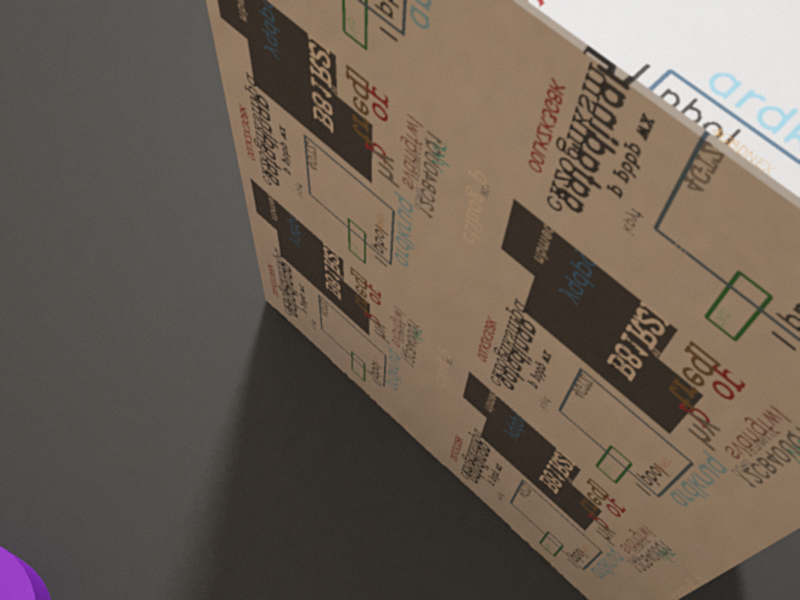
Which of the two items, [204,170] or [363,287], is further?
[204,170]

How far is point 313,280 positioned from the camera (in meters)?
0.298

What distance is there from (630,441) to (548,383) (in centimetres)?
2.3

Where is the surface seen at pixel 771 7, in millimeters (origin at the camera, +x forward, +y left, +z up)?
(142, -53, 42)

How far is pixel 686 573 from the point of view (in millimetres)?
238

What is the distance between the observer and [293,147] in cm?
23.9

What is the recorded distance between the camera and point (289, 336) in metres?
0.349

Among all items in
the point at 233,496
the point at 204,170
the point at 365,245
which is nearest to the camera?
the point at 365,245

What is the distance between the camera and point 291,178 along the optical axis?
0.254 meters

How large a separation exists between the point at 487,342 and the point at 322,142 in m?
0.060

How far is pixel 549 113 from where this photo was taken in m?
0.154

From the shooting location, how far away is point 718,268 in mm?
149

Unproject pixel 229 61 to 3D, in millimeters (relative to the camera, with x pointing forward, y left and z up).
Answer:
(232, 40, 56)

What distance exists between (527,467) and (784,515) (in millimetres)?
94

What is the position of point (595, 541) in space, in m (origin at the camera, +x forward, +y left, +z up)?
(0.270, -0.054, -0.066)

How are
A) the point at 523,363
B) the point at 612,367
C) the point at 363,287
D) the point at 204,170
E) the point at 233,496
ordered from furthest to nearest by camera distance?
1. the point at 204,170
2. the point at 233,496
3. the point at 363,287
4. the point at 523,363
5. the point at 612,367

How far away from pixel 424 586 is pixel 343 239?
0.123 m

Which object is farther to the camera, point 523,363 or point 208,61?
point 208,61

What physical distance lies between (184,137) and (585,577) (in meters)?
0.221

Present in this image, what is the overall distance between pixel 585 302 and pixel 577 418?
0.047 meters

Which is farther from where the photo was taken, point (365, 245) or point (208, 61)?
point (208, 61)

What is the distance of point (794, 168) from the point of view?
13.0 centimetres

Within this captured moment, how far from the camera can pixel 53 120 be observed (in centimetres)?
38.6
